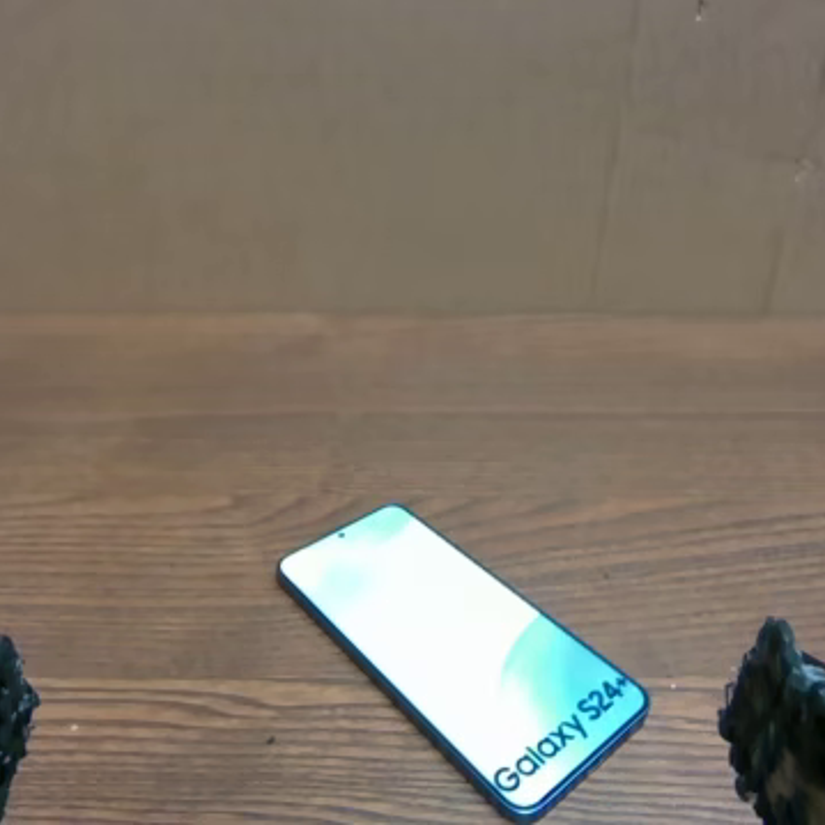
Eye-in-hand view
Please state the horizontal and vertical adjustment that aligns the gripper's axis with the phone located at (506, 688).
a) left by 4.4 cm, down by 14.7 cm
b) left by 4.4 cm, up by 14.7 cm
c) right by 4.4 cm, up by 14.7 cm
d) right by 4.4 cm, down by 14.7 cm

d)

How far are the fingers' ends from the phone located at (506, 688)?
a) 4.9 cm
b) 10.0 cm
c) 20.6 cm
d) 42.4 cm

c)

